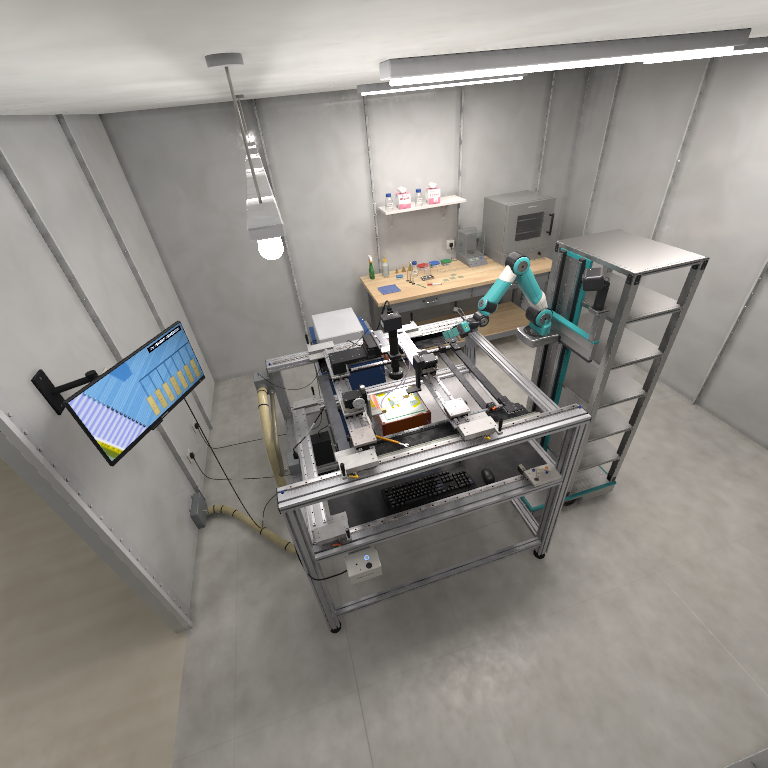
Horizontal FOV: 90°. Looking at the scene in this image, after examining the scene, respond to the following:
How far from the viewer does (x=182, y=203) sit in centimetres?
321.1

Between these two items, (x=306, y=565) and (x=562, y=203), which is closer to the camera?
(x=306, y=565)

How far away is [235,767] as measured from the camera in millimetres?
1716

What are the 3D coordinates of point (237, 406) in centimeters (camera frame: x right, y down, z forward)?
(-146.5, 22.5, 382.8)

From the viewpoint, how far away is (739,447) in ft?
9.519

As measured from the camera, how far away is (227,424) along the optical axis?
3.619 metres

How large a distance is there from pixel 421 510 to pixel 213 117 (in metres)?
3.260

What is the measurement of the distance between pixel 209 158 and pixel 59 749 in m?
3.782

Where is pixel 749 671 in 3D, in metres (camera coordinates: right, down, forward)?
(1.751, 1.377, 1.834)

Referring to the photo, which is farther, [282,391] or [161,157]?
[161,157]

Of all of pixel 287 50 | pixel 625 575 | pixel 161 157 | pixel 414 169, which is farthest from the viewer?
pixel 414 169

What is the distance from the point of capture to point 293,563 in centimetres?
246.1

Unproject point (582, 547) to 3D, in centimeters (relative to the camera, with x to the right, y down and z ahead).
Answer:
(123.7, 101.9, 238.6)

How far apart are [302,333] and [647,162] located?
3508mm

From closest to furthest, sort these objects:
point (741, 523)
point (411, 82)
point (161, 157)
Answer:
point (411, 82), point (741, 523), point (161, 157)

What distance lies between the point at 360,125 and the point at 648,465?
3570mm

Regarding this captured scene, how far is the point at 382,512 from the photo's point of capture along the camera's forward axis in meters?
1.835

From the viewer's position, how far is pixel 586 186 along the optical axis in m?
3.886

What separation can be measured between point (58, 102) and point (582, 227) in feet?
14.097

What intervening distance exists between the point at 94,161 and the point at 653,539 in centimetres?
432.0

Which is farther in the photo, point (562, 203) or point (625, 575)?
point (562, 203)

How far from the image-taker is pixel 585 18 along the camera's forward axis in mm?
654

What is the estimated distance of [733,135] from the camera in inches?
102.50
